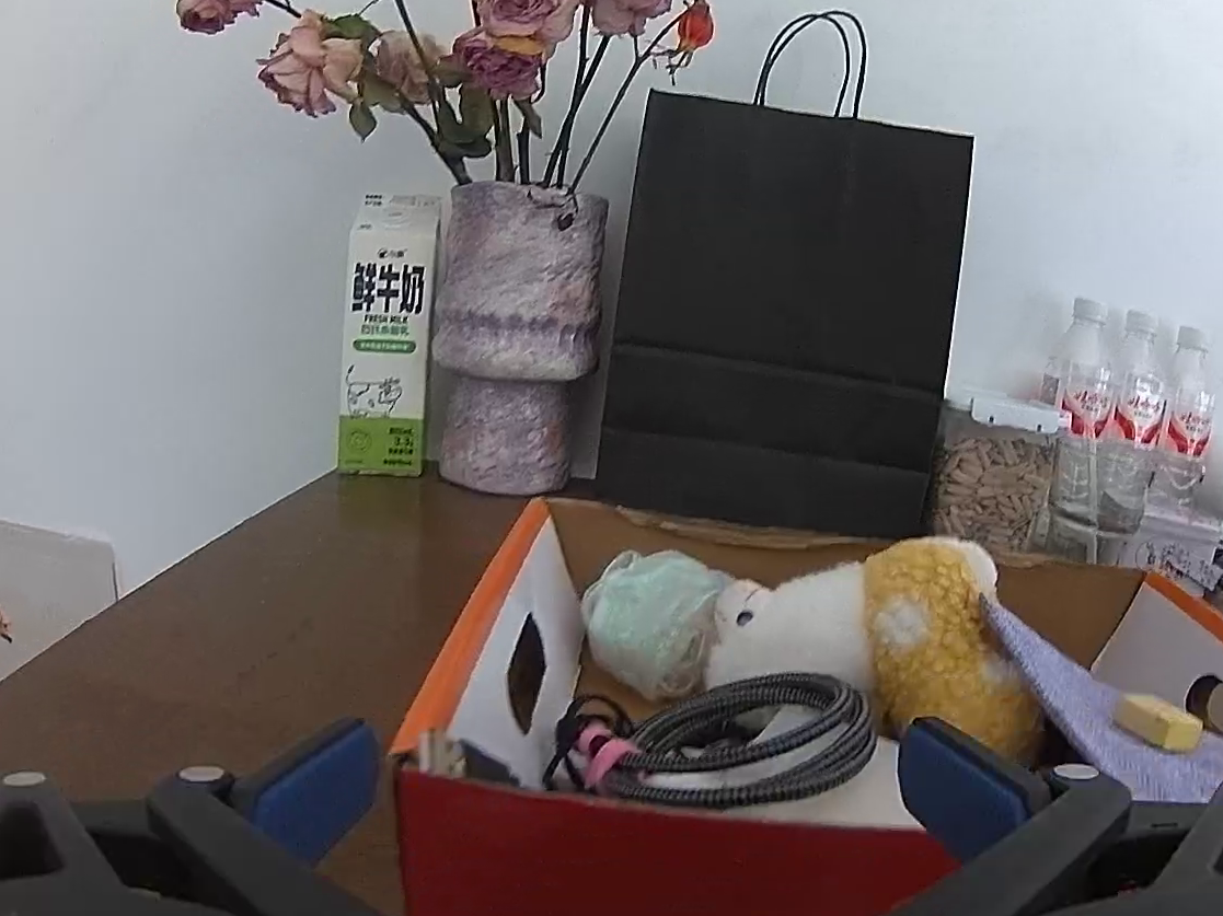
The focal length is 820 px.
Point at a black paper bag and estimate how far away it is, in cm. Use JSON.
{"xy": [795, 252], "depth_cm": 57.1}
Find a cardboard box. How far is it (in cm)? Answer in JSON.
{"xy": [496, 864], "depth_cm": 17.1}
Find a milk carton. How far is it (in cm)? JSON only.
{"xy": [387, 311], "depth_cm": 61.7}
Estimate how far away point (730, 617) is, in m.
0.319
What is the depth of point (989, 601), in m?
0.278
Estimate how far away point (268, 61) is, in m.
0.440
